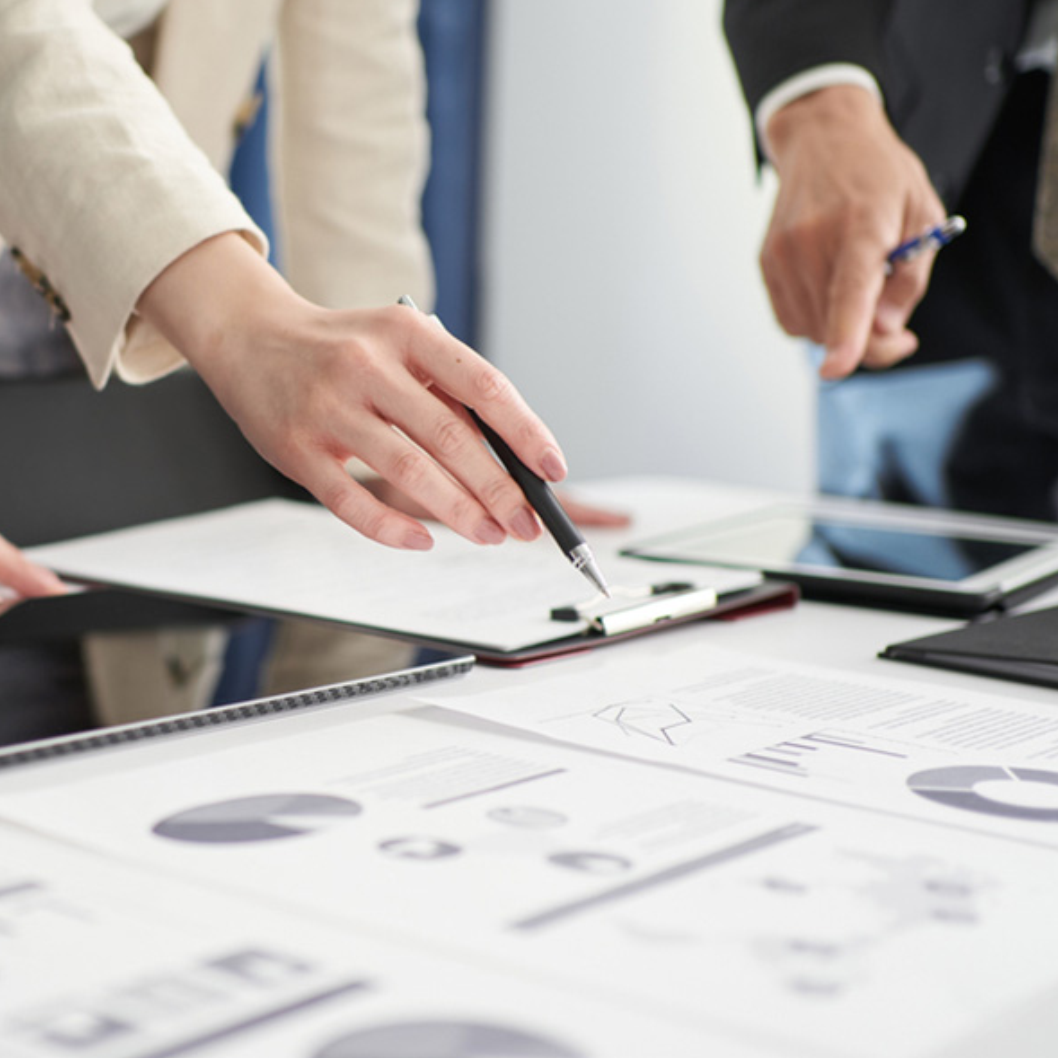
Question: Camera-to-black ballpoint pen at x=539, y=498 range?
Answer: 70.4 cm

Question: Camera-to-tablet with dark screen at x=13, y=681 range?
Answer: 68.0 cm

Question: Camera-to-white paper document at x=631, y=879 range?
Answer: 52.8 cm

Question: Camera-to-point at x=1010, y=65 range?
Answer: 120.0 cm

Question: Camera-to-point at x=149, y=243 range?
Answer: 79.2 cm

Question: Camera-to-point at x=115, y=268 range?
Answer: 80.0 cm

